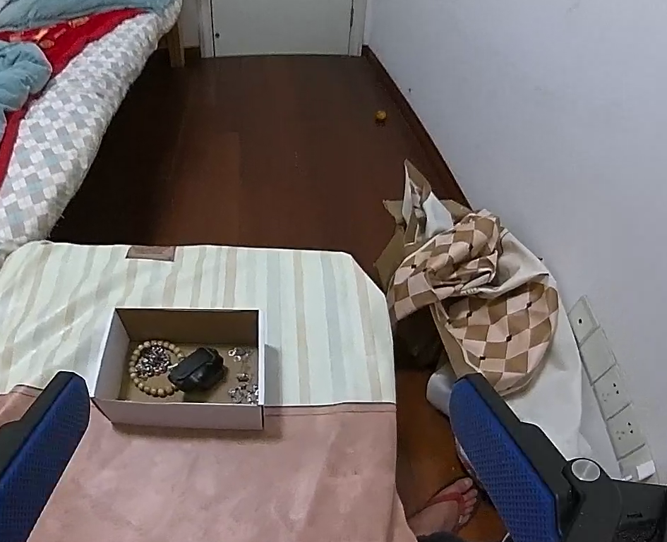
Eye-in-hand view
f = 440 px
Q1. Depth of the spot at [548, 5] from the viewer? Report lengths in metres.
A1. 0.786 metres

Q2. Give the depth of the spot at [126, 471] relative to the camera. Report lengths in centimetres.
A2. 40.0 centimetres

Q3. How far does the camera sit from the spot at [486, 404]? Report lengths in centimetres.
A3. 10.0 centimetres

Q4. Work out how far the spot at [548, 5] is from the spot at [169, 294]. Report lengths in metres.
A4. 1.005 metres

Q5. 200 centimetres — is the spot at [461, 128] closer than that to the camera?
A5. Yes

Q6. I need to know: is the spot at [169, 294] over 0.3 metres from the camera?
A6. Yes

